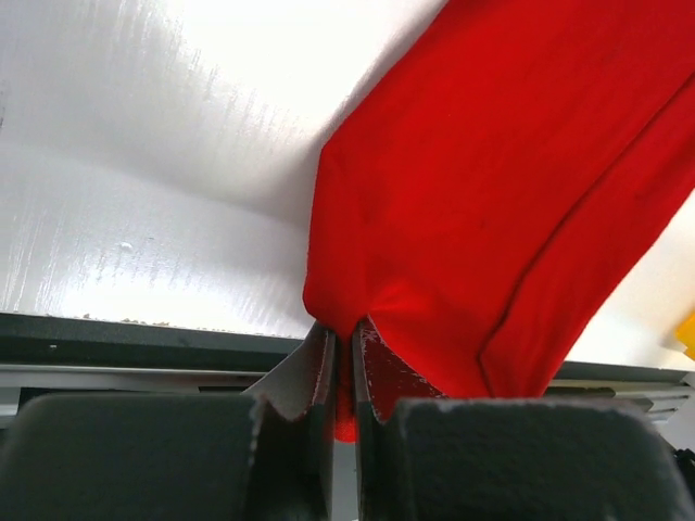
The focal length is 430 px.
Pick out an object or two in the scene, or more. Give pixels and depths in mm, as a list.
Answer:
- red cloth (500, 195): 195 mm

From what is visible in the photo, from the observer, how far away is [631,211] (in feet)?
0.769

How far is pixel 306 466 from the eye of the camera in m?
0.055

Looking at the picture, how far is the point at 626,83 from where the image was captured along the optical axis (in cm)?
19.2

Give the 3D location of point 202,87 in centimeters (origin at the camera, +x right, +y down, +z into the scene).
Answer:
(-4.0, -4.8, 11.3)

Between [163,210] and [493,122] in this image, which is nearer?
[163,210]

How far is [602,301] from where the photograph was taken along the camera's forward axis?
0.850 ft

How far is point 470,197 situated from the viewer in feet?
0.614

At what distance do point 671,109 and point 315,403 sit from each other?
23.8 cm

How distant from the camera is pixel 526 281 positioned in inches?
8.98

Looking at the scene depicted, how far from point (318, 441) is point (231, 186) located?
94mm

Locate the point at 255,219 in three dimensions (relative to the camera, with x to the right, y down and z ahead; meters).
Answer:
(-0.032, -0.016, 0.144)

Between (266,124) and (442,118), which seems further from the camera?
(442,118)

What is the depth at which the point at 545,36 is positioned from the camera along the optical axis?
0.532 ft

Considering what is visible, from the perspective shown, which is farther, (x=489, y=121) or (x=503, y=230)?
(x=503, y=230)

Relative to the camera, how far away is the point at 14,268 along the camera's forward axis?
119 millimetres

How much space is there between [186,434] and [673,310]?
50.5 centimetres

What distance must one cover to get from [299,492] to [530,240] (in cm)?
19.2
